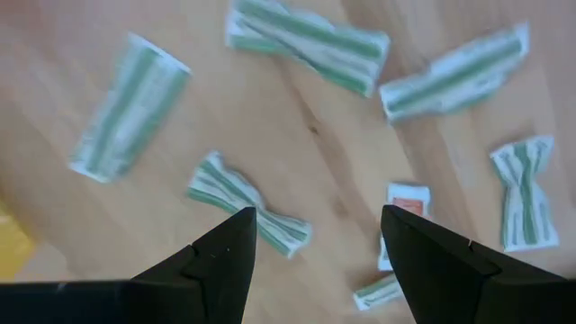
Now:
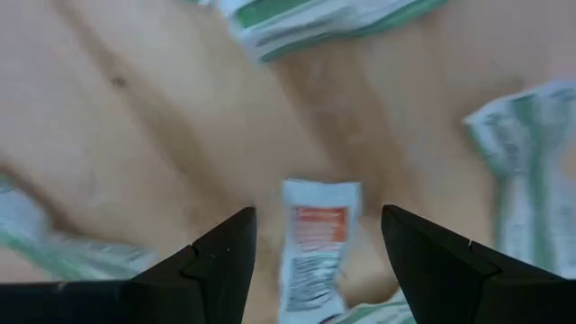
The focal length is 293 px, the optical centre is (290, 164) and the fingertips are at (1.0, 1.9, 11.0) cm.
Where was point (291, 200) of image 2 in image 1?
[393, 194]
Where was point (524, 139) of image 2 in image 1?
[519, 166]
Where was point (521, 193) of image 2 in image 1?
[517, 197]
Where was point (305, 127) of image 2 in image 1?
[406, 157]
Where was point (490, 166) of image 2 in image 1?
[502, 180]
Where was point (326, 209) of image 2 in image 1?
[411, 200]
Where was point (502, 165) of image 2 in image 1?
[508, 180]
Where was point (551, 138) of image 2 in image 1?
[533, 167]
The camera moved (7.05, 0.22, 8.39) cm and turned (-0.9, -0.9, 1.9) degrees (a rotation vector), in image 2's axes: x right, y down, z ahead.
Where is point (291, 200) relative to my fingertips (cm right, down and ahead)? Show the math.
In image 1: (393, 194)
Lens distortion: small
Without the rotation = (393, 194) rotated by (0.9, 0.9, -1.9) degrees = (399, 186)
Disparity in x = 399 − 291 = 108 px
Pixels from centre = 399 − 290 = 109 px
Depth = (focal length × move right − pixels from centre × move ahead) / disparity = (293 × 7.05 − 109 × 8.39) / 108 = (2065.65 − 914.51) / 108 = 1151.14 / 108 = 10.7 cm
Right of the camera = (x − centre x) × depth / focal length = (291 − 290) × 10.7 / 293 = 0.0 cm
Down from the camera = (y − centre y) × depth / focal length = (200 − 164) × 10.7 / 293 = 1.3 cm
Offset = (right, down, depth) − fingertips = (0.0, 1.3, 10.7) − (1.0, 1.9, 11.0) = (-1.0, -0.6, -0.3) cm
Between the fingers? yes
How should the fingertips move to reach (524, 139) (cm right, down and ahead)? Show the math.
In image 1: (519, 166)
Lens distortion: small
Without the rotation = (519, 166) rotated by (0.9, 0.9, -1.9) degrees = (526, 154)
Disparity in y = 154 − 139 = 15 px
Pixels from centre = 154 − 164 = -10 px
Depth = (focal length × move down − pixels from centre × move ahead) / disparity = (293 × 0.22 − (-10) × 8.39) / 15 = (64.46 − (-83.9)) / 15 = 148.36 / 15 = 9.9 cm
Right of the camera = (x − centre x) × depth / focal length = (524 − 290) × 9.9 / 293 = 7.9 cm
Down from the camera = (y − centre y) × depth / focal length = (139 − 164) × 9.9 / 293 = -0.8 cm
Offset = (right, down, depth) − fingertips = (7.9, -0.8, 9.9) − (1.0, 1.9, 11.0) = (6.9, -2.7, -1.1) cm
Between the fingers? no
